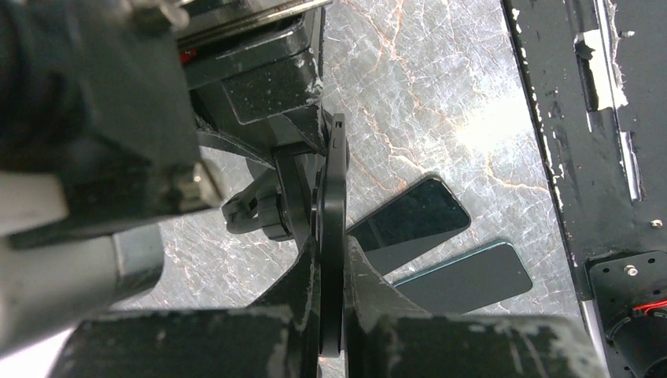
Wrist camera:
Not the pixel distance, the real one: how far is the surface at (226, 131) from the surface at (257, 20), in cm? I'd say 7.2 cm.
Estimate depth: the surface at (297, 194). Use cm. About 17.8 cm from the camera.
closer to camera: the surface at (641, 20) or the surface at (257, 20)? The nearer one is the surface at (257, 20).
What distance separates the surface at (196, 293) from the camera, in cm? It's roughly 47.3 cm from the lens.
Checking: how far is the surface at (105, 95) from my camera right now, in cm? About 3.5 cm from the camera.
